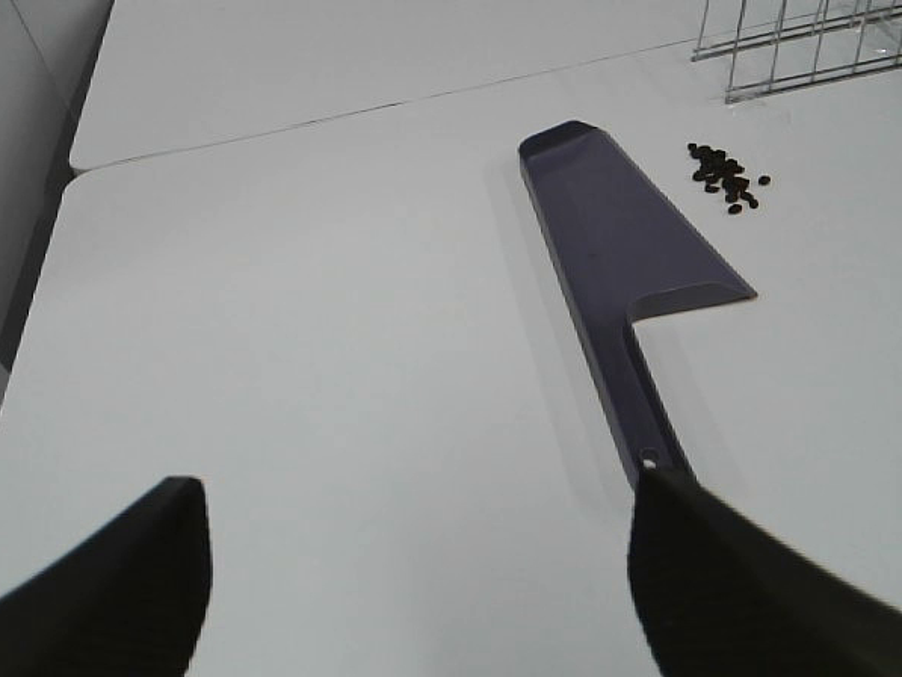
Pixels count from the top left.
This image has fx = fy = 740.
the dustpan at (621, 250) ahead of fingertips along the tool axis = 0.41 metres
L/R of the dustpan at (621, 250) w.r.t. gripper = Right
